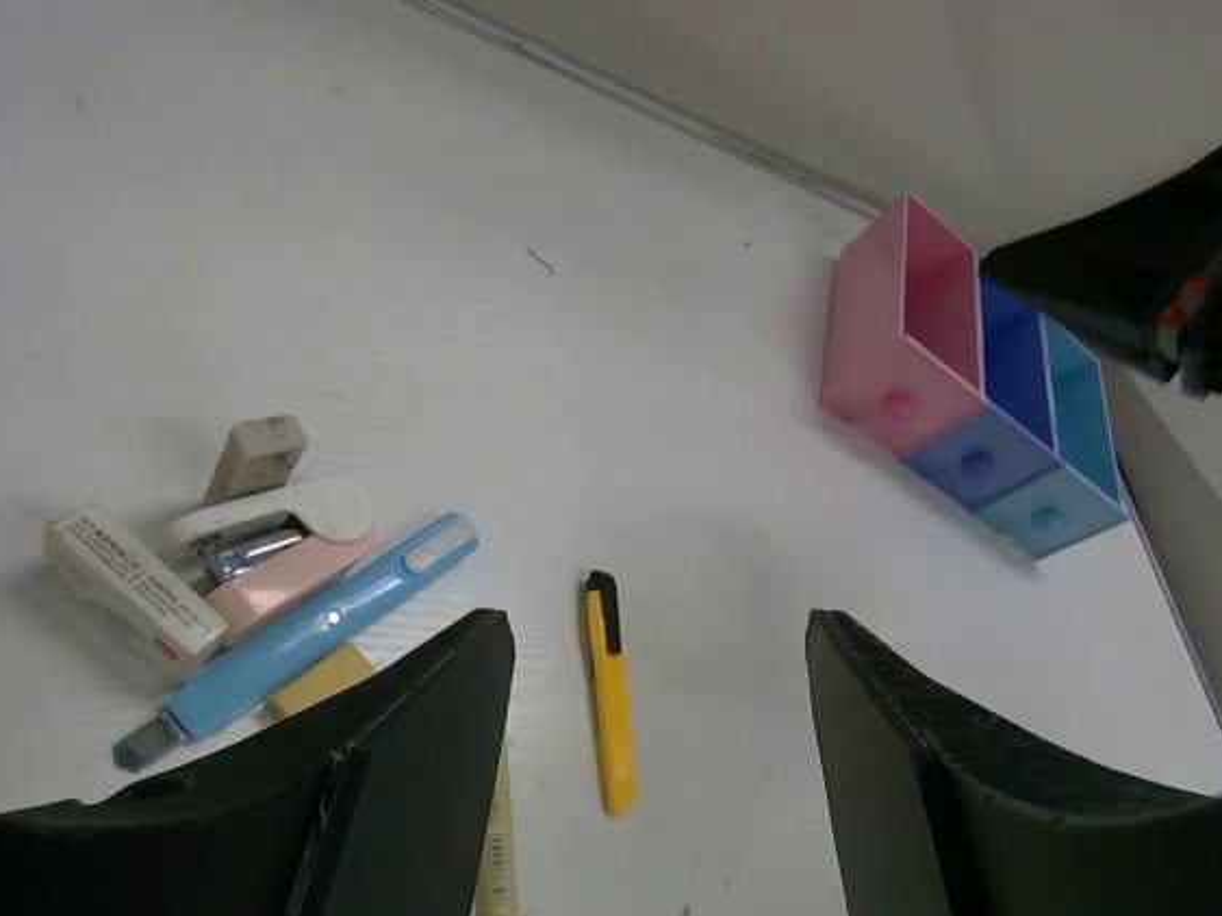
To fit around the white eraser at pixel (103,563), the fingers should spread 0.024 meters.
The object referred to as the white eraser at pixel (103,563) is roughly 0.056 meters long.
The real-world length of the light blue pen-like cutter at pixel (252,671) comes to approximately 0.141 meters.
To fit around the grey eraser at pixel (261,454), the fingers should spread 0.030 meters.
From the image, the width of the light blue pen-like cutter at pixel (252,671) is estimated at 0.019 meters.
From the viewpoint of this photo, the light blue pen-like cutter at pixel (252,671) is 0.274 meters away.
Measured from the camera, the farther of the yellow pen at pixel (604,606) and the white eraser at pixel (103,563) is the yellow pen.
